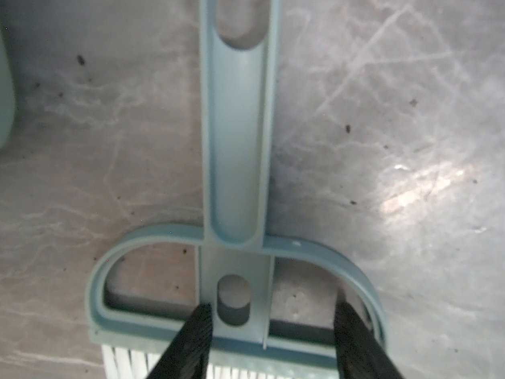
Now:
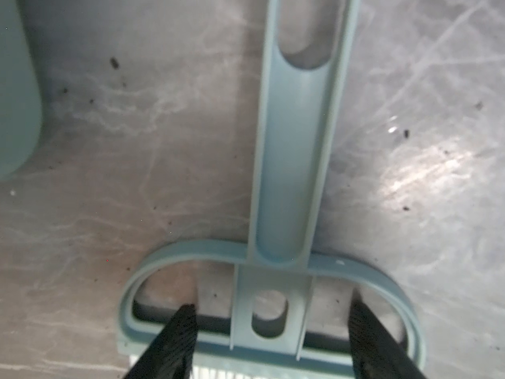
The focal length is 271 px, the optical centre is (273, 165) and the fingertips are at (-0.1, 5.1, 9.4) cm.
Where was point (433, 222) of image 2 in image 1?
[380, 216]
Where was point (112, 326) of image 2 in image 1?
[80, 316]
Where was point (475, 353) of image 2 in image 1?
[434, 355]
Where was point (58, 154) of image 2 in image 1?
[31, 144]
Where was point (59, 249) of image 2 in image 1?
[31, 237]
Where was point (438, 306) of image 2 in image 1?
[393, 303]
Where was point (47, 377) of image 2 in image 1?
[19, 370]
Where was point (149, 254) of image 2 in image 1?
[114, 243]
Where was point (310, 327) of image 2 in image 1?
[274, 314]
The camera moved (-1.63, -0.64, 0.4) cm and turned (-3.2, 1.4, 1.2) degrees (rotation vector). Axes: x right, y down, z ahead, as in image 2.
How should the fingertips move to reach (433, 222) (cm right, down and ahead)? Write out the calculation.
Same point in image 1: (380, 216)
Lens distortion: small
With the camera's turn undone = (380, 216) rotated by (3.2, -1.4, -1.2) degrees = (372, 198)
Shift in x = 372 - 433 = -61 px
Pixels from centre = 372 - 273 = 99 px
Depth = (focal length · move right - pixels from centre · move ahead) / shift = (271 · (-1.63) - 99 · 0.4) / (-61) = (-441.73 - 39.6) / (-61) = -481.33 / (-61) = 7.9 cm
Right of the camera ≈ 4.7 cm
Down from the camera ≈ 1.5 cm
Offset = (right, down, depth) - fingertips = (4.7, 1.5, 7.9) - (-0.1, 5.1, 9.4) = (4.8, -3.6, -1.5) cm
Would closing now pinch that exact spot? no
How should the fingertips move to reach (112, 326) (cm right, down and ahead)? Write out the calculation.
Same point in image 1: (80, 316)
Lens distortion: small
With the camera's turn undone = (80, 316) rotated by (3.2, -1.4, -1.2) degrees = (79, 303)
Shift in x = 79 - 112 = -33 px
Pixels from centre = 79 - 273 = -194 px
Depth = (focal length · move right - pixels from centre · move ahead) / shift = (271 · (-1.63) - (-194) · 0.4) / (-33) = (-441.73 - (-77.6)) / (-33) = -364.13 / (-33) = 11.0 cm
Right of the camera ≈ -6.6 cm
Down from the camera ≈ 6.1 cm
Offset = (right, down, depth) - fingertips = (-6.6, 6.1, 11.0) - (-0.1, 5.1, 9.4) = (-6.5, 1.0, 1.6) cm
Would closing now pinch that exact spot? no
